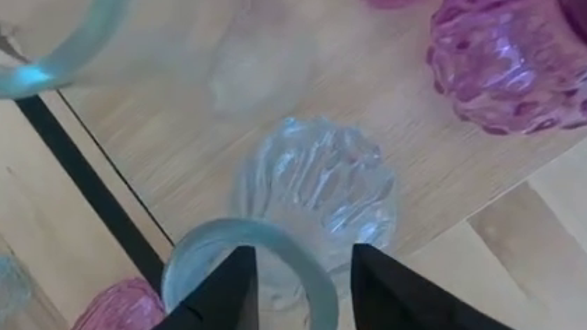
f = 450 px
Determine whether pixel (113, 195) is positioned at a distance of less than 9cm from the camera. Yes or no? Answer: no
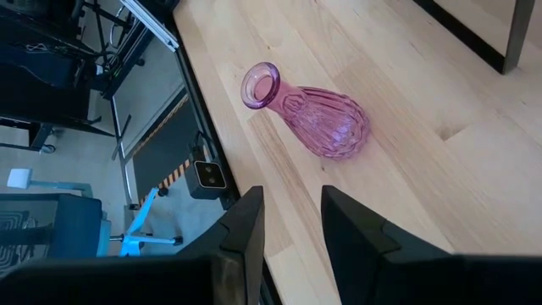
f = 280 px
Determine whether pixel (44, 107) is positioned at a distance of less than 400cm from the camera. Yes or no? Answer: yes
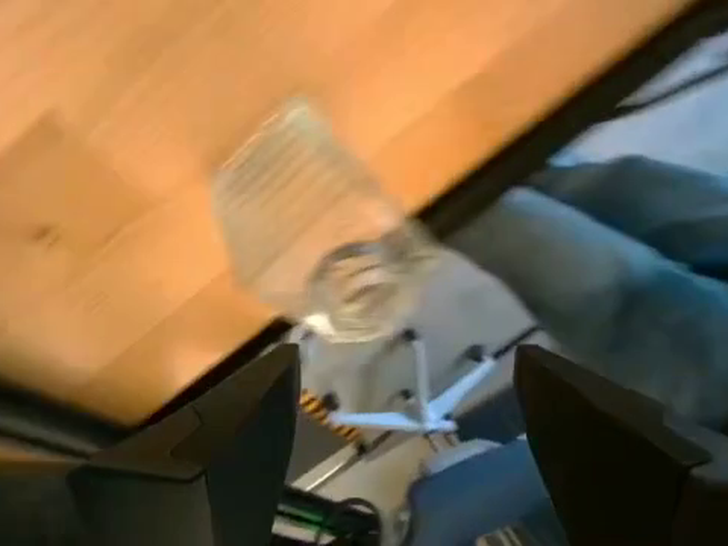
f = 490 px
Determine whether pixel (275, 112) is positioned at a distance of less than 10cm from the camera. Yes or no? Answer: no
